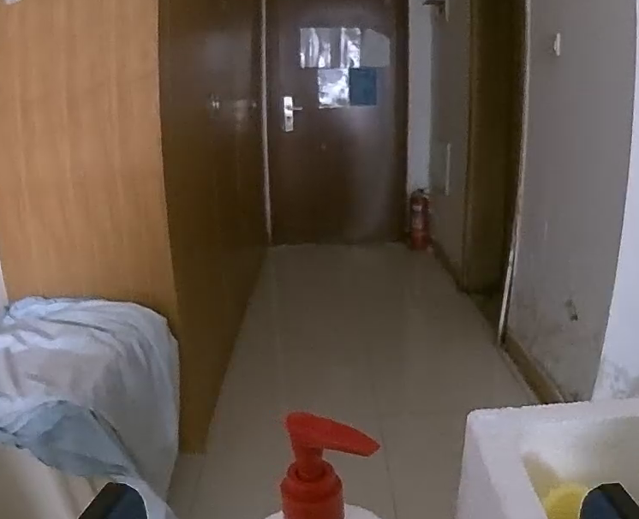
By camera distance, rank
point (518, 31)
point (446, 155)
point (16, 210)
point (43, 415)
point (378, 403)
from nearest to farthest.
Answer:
point (43, 415) → point (16, 210) → point (378, 403) → point (518, 31) → point (446, 155)

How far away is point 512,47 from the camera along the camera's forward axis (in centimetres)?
242.6

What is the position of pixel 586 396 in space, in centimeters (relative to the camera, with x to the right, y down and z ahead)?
(86.2, 42.4, 150.7)

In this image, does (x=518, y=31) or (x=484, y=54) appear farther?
(x=484, y=54)

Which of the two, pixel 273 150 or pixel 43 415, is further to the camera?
pixel 273 150

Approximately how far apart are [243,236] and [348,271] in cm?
87.1

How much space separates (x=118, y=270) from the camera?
4.795 ft

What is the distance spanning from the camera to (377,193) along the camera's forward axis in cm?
390.7

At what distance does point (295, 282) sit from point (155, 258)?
179.2 centimetres

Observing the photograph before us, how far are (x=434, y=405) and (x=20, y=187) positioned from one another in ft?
5.278

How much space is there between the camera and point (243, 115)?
110.65 inches

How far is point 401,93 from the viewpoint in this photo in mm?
3701

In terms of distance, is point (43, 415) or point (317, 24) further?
point (317, 24)

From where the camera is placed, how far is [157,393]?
1.345 metres

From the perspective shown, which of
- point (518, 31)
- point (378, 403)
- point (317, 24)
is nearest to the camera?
point (378, 403)

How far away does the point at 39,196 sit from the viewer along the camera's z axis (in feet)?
4.581

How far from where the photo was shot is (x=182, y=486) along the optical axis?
1474 mm

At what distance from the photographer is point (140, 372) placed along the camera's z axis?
4.269 ft

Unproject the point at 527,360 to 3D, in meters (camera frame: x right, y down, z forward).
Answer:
(0.841, 0.399, 1.992)

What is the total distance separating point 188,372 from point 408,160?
2715 millimetres

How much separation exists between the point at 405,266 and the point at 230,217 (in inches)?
57.63

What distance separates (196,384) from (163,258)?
0.474m

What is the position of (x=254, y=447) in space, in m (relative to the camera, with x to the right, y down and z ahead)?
(-0.223, 0.622, 1.677)
